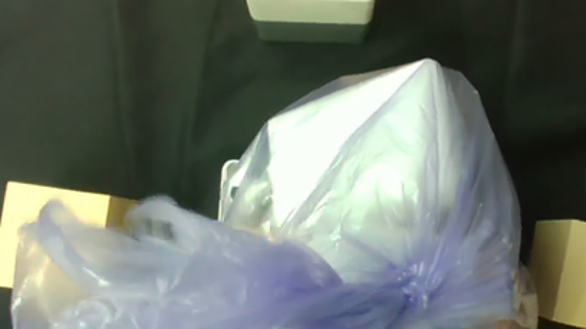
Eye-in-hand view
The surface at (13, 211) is 50 mm above the table.
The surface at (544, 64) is 0 mm above the table.
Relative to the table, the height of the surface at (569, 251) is 50 mm.
